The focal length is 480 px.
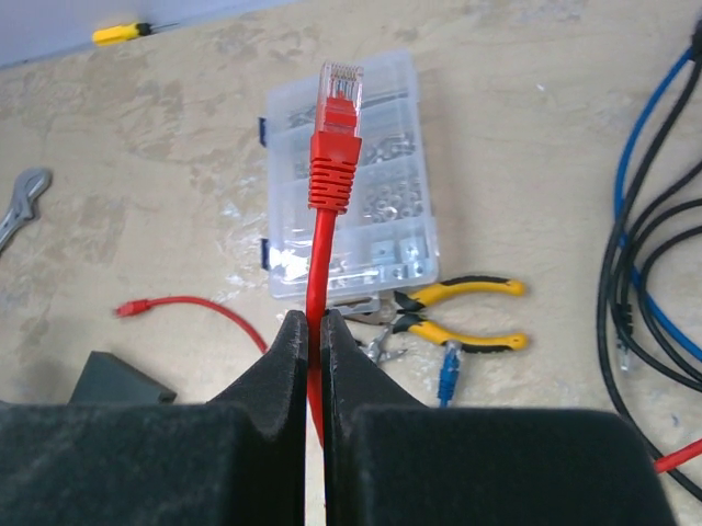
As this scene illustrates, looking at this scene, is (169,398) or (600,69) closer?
(600,69)

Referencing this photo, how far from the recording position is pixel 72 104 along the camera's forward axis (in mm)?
597

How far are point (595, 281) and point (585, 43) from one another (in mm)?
197

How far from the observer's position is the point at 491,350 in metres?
0.348

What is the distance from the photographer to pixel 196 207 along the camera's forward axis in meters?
0.485

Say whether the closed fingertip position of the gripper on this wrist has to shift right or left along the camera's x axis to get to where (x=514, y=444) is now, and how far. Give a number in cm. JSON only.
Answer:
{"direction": "right", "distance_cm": 2.3}

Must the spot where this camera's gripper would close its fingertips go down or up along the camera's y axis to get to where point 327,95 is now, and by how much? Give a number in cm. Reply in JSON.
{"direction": "up", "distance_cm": 7.7}

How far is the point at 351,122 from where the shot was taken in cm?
13.9

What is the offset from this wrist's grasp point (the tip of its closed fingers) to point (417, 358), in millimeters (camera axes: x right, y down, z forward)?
(62, 46, 226)

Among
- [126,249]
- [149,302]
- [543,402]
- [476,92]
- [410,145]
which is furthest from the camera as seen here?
[126,249]

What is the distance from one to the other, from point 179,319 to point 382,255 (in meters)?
0.222

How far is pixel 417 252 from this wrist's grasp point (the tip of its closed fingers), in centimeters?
22.1

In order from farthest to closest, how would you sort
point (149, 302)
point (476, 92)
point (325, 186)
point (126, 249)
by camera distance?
point (126, 249)
point (149, 302)
point (476, 92)
point (325, 186)

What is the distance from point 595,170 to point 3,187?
0.690 metres

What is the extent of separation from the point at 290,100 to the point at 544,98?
0.700ft

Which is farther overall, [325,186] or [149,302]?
[149,302]

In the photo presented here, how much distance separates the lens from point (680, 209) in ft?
1.093

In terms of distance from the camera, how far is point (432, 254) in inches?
13.96

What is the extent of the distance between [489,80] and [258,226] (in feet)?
0.797

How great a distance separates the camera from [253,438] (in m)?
0.038

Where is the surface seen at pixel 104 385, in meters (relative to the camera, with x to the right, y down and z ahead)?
(-0.235, 0.117, 0.436)

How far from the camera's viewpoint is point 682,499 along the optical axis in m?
0.303

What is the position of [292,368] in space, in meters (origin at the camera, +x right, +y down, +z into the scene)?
(-0.012, 0.021, 0.095)

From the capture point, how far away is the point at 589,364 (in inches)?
13.25

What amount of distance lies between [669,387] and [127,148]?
0.562 meters

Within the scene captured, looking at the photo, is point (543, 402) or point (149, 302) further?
point (149, 302)

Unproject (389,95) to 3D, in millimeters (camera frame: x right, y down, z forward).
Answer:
(31, -137, 393)
